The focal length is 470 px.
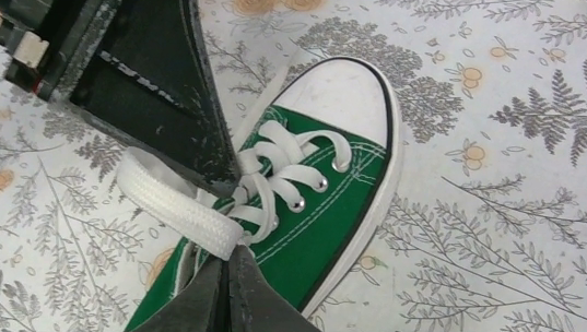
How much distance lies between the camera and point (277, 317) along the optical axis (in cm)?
8.8

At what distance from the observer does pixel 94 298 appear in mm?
279

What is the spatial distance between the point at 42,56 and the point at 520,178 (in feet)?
0.84

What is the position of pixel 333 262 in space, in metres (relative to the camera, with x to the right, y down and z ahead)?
(0.020, 0.050, 0.247)

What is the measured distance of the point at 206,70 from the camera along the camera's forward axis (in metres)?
0.18

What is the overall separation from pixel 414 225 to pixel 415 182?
2.8cm

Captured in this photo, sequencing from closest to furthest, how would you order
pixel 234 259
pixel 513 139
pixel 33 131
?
pixel 234 259, pixel 513 139, pixel 33 131

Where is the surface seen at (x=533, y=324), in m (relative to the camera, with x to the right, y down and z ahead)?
(0.118, 0.079, 0.245)

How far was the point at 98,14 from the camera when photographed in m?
0.15

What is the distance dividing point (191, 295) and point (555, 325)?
0.21 m

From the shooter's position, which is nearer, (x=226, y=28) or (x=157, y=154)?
(x=157, y=154)

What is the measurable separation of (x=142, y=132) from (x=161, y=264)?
5.20 inches

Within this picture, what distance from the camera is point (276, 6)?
1.270ft

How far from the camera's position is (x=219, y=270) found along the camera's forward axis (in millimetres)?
117

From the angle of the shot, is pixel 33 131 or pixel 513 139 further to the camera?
pixel 33 131

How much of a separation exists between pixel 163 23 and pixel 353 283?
17.0 centimetres

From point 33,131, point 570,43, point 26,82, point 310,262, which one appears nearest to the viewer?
point 26,82

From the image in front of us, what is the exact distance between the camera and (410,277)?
0.866 feet

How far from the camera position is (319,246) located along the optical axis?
0.25m

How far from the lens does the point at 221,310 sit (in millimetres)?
94

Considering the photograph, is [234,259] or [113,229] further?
[113,229]

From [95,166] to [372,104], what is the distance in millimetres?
199

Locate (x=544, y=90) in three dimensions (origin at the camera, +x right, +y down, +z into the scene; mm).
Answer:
(152, -46, 314)
